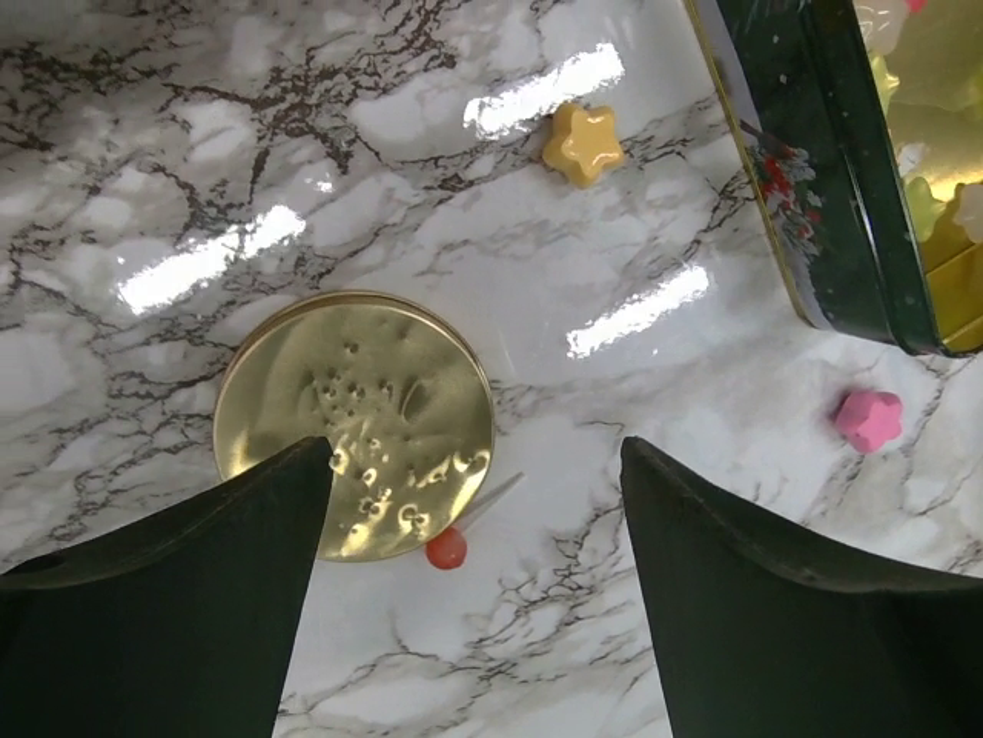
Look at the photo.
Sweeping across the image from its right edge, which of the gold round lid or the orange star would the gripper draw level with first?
the orange star

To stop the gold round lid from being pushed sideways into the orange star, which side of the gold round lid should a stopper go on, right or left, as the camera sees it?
right

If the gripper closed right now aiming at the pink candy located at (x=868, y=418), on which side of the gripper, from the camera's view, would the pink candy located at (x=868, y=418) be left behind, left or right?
right

